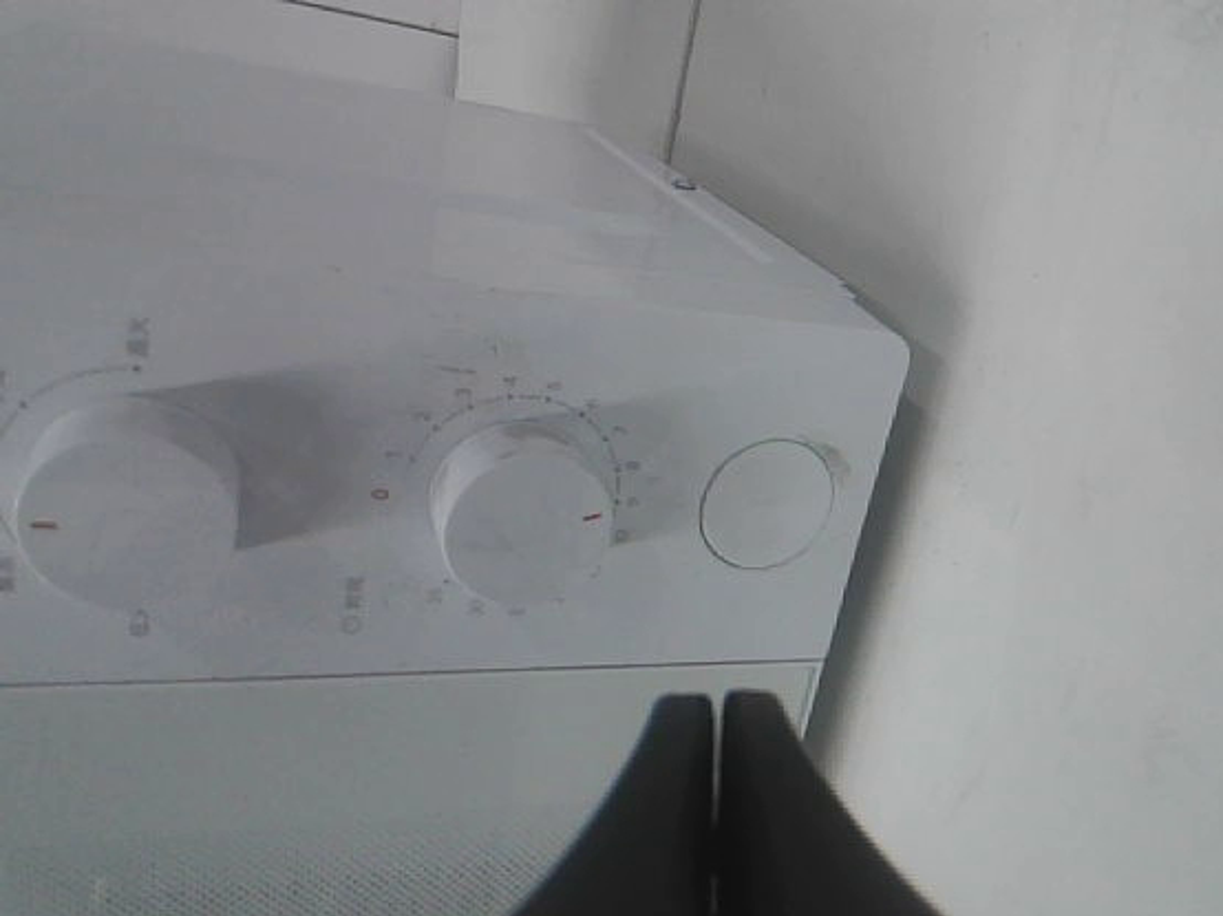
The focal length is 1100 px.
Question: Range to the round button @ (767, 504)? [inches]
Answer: I'd estimate 10.6 in.

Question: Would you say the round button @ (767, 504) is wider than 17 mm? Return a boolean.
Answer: true

